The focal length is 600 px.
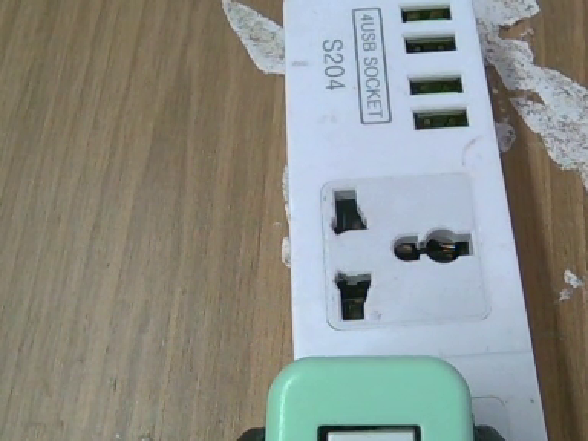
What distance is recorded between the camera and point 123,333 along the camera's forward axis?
0.520ft

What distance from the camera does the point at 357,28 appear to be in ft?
0.495

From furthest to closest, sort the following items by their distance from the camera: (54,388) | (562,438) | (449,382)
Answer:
(54,388) > (562,438) > (449,382)

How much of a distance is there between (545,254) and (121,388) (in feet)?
0.375

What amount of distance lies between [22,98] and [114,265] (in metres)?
0.064

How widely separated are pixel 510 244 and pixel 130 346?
97 millimetres

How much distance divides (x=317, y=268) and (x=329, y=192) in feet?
0.059

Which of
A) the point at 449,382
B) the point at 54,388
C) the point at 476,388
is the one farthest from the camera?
the point at 54,388

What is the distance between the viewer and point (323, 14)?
154mm

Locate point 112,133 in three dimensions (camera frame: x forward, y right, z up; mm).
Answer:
(184, -52, 25)

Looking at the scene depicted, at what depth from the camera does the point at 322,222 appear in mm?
131

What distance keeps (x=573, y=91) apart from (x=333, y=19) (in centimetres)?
7.6

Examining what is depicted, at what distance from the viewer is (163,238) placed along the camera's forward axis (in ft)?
0.551

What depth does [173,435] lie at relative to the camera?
146 mm

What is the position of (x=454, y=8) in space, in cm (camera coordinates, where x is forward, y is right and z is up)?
(15.1, 4.1, 5.4)

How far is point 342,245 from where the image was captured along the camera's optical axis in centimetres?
12.8

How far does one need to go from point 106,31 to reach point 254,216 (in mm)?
82

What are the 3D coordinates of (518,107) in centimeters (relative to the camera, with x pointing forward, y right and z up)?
(17.1, 6.6, 3.3)

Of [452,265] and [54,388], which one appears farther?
[54,388]

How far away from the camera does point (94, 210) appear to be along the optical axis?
17.4 cm

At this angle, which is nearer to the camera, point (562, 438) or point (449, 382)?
point (449, 382)

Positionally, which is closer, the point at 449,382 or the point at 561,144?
the point at 449,382

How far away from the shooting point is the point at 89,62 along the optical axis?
0.640ft
